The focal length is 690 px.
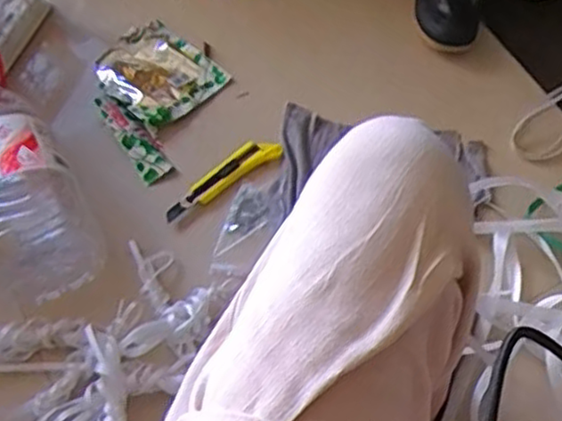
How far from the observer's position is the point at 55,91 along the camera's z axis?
47.51 inches

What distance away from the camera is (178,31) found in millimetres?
1108

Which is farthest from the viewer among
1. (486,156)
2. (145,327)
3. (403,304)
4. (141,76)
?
(141,76)

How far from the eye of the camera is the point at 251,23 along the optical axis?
3.626 ft

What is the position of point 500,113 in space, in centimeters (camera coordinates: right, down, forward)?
(31.3, -13.8, 98.2)

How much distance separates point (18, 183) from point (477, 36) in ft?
2.24

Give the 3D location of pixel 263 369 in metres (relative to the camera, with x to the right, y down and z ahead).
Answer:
(-0.010, 0.093, 0.397)

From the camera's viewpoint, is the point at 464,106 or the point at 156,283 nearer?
the point at 156,283

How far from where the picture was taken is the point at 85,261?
2.949ft

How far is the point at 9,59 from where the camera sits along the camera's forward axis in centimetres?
111.1

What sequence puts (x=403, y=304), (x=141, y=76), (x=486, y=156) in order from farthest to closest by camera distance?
(x=141, y=76), (x=486, y=156), (x=403, y=304)

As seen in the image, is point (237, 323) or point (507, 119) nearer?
point (237, 323)

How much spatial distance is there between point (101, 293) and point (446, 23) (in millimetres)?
634

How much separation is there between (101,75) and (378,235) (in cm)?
74.3

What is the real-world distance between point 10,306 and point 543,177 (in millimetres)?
736

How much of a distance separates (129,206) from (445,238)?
1.959 ft

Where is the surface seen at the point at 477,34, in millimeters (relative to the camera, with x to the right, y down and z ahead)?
(296, -264, 1038)

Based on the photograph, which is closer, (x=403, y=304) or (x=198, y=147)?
(x=403, y=304)

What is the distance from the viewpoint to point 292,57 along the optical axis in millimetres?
1082

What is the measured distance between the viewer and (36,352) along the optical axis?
34.22 inches

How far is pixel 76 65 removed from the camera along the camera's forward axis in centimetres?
122.0

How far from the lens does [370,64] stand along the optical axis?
1.07 meters

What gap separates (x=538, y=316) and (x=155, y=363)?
46.6cm
